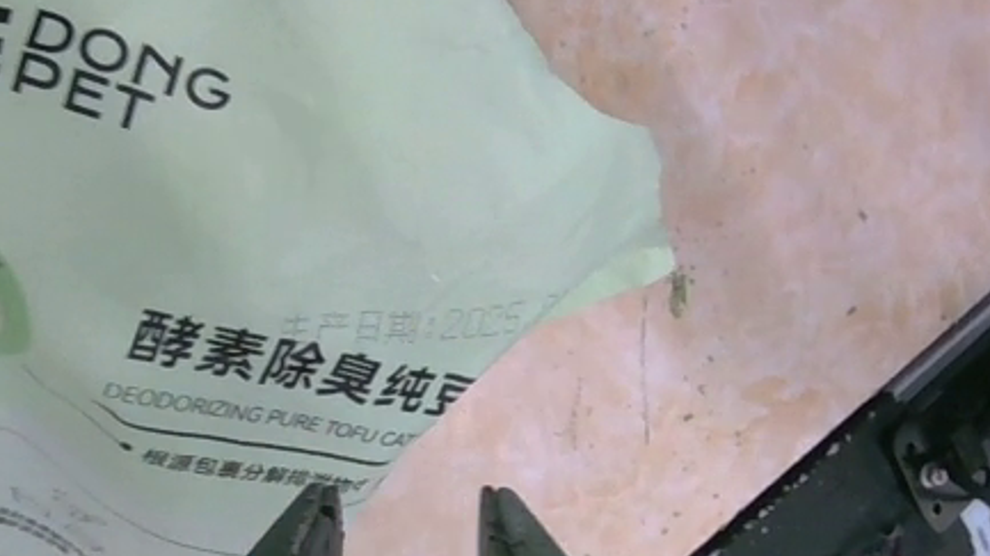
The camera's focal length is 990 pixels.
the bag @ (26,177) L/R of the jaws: Left
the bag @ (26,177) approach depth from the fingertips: 5.1 cm
